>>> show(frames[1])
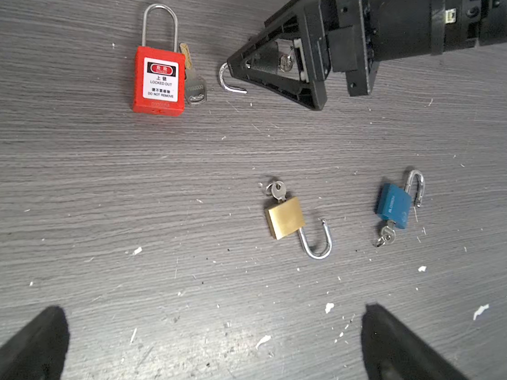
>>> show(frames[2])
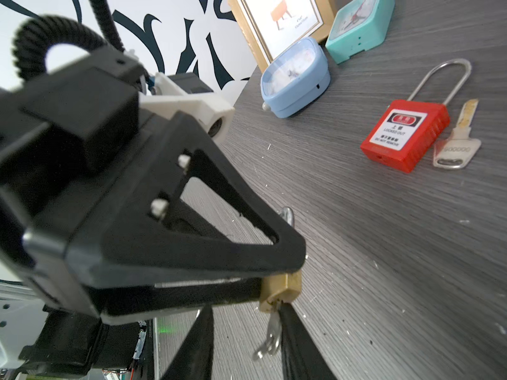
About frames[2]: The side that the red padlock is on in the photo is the right.
